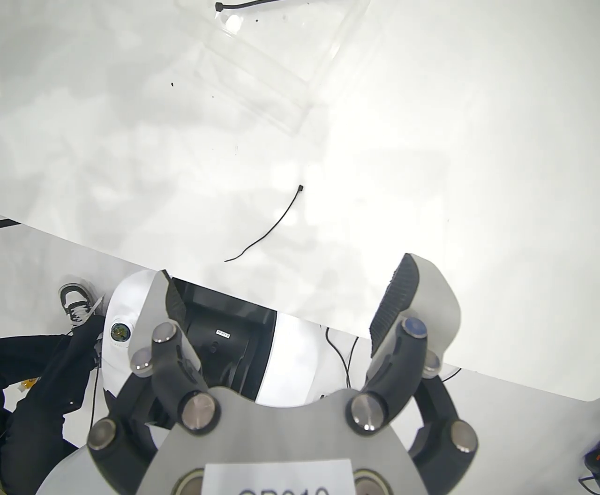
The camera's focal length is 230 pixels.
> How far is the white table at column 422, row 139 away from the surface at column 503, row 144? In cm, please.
7.2 centimetres
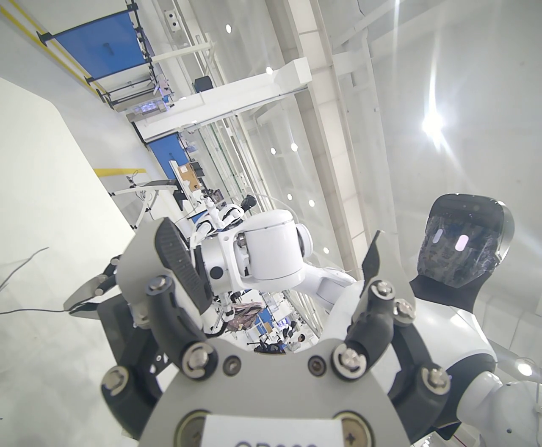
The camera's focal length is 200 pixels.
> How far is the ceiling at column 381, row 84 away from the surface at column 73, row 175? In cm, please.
538.1 centimetres
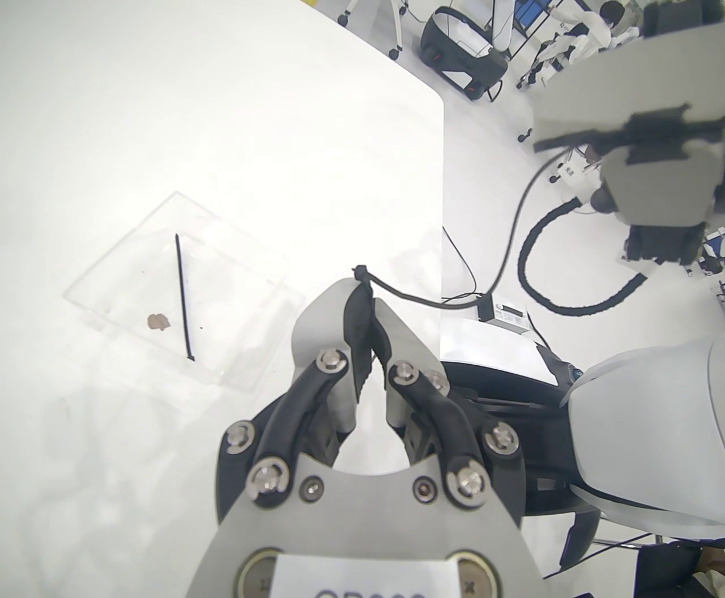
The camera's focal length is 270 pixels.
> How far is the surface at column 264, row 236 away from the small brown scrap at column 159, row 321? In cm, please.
10.7 centimetres
